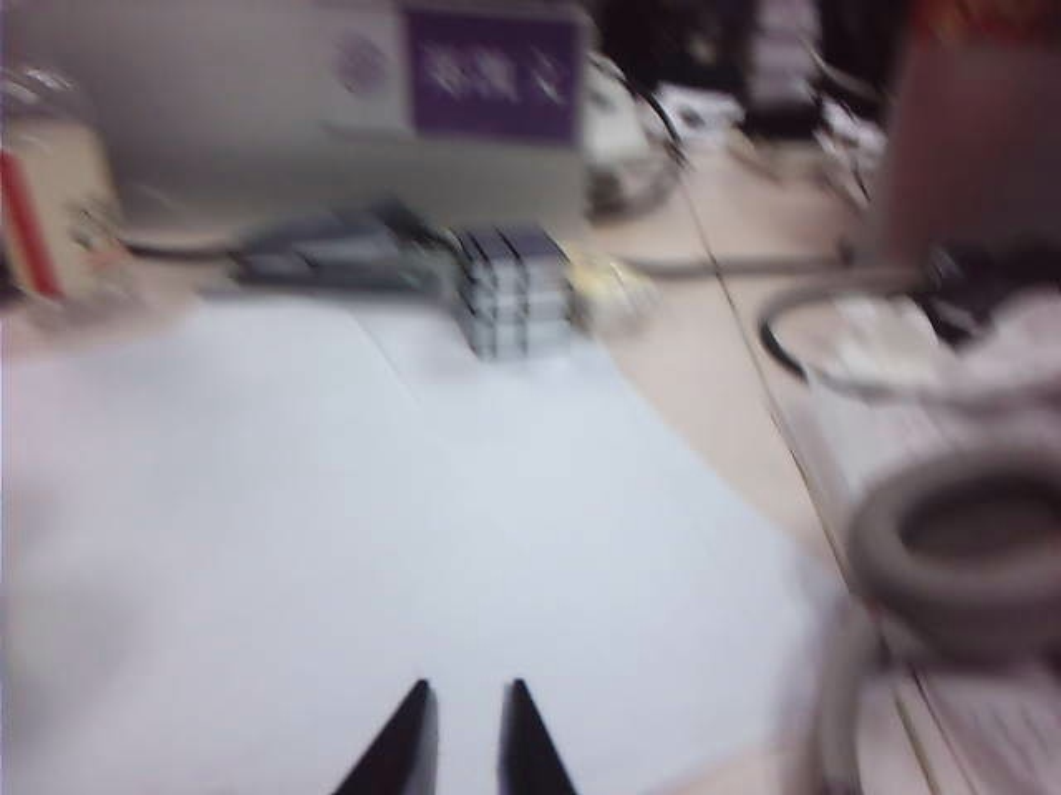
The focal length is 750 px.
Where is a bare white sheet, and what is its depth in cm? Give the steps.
Position in the image: (332, 547)
Opposite edges: (14, 545), (794, 545)
Span in the image = 794 - 14 = 780 px
Actual span: about 32.3 cm
Distance = focal length * actual span / span in the image = 750 * 32.3 / 780 = 31.1 cm
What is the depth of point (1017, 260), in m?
0.55
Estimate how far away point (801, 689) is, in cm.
26.6
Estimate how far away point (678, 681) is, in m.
0.27
